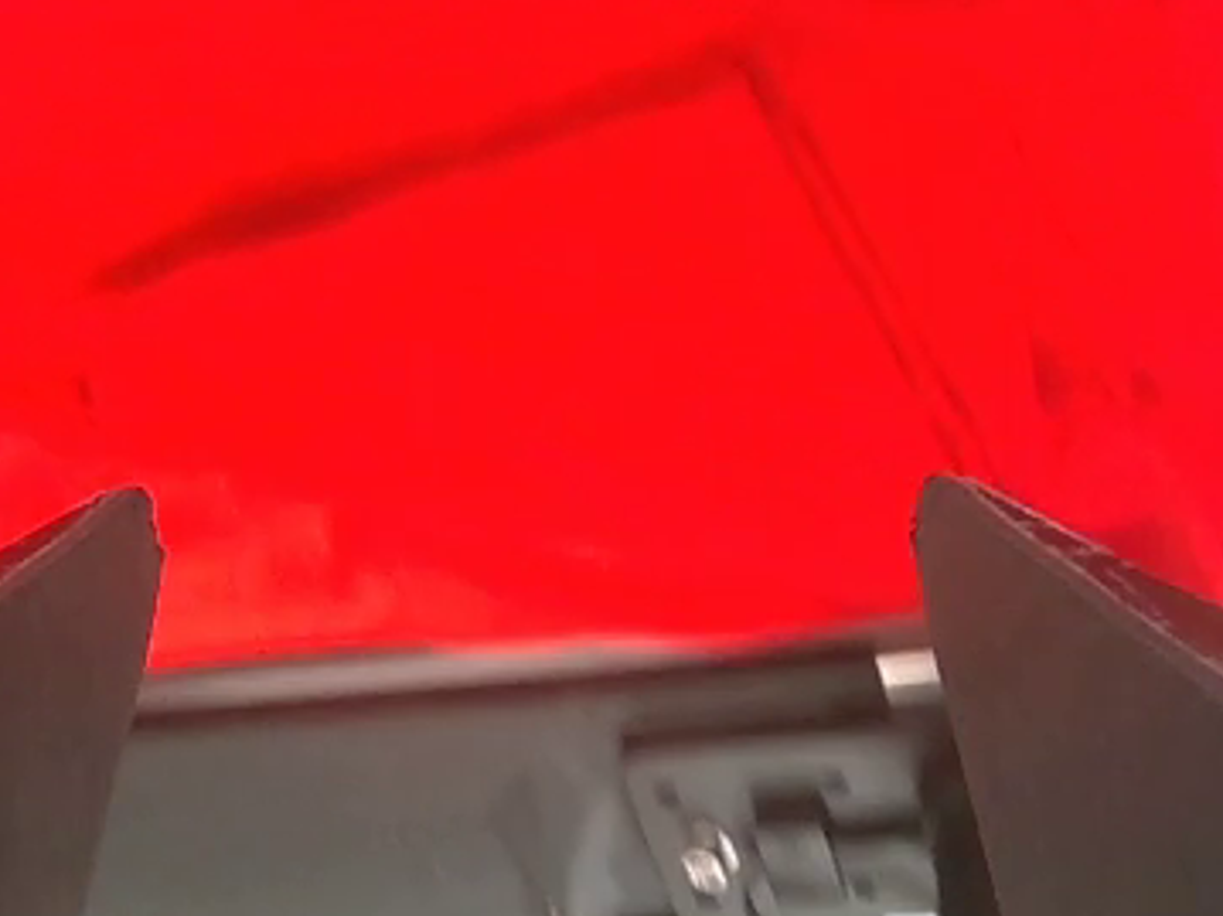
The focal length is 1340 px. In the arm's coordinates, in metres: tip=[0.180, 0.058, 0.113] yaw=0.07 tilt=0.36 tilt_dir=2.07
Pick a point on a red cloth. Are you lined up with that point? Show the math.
Red cloth: at (522, 66)
Where the gripper would land: (630, 140)
Error right in the image ≈ -0.019 m
Error up in the image ≈ 0.013 m
Image right, in the arm's axes = (cos(yaw), sin(yaw)) = (cos(0.07), sin(0.07)) = (0.998, 0.070)
Image up, in the arm's axes = (-sin(yaw), cos(yaw)) = (-0.070, 0.998)
Move = error right × image right + error up × image up = -0.019 × (0.998, 0.070) + 0.013 × (-0.070, 0.998) = (-0.020, 0.012) m
New position = tip + move = (0.180, 0.058) + (-0.020, 0.012) = (0.160, 0.070) m
Length of the move = √((-0.020)² + 0.012²) = 0.023 m
Lined up (within 0.02 m)? 0.023 ≥ 0.02, so no
